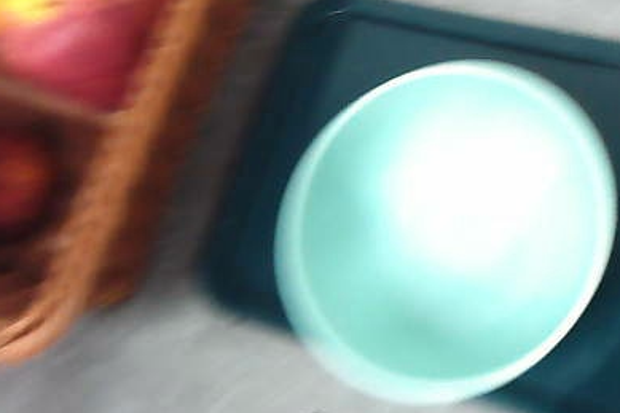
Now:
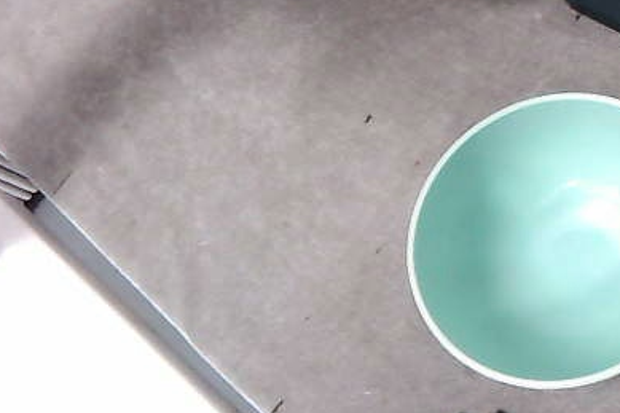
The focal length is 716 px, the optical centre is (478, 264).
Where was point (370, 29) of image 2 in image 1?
[17, 379]
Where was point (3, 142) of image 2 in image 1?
out of view
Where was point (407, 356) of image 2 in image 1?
out of view
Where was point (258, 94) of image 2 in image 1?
out of view
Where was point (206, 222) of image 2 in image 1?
out of view
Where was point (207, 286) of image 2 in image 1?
out of view
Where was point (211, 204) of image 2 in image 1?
out of view
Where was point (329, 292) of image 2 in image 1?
out of view
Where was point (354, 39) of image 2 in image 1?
[2, 395]
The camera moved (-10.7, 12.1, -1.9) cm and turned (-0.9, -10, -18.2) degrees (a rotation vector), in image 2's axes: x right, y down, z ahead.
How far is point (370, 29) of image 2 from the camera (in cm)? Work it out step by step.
Same point in image 1: (17, 379)
Lens distortion: small
Corrected for the turn = (17, 379) rotated by (0.9, 10, 18.2) degrees = (167, 240)
Shift in y = 240 - 29 = 211 px
Pixels from centre = 240 - 264 = -24 px
Depth = (focal length × move down - pixels from centre × move ahead) / shift = (716 × 12.1 - (-24) × (-1.9)) / 211 = (8663.6 - 45.6) / 211 = 8618 / 211 = 40.8 cm
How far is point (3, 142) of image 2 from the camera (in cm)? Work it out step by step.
Same point in image 1: out of view, so can't triangulate
Estimated depth ≈ 48.2 cm
